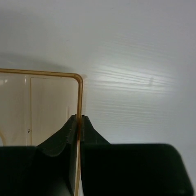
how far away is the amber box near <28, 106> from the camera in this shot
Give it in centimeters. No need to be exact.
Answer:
Depth: 17 cm.
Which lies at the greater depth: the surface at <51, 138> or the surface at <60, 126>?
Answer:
The surface at <60, 126> is the farther one.
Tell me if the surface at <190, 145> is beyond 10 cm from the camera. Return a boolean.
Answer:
true
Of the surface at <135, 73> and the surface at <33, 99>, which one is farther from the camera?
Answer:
The surface at <135, 73> is more distant.
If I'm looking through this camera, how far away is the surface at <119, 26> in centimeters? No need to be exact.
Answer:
21 cm or so.
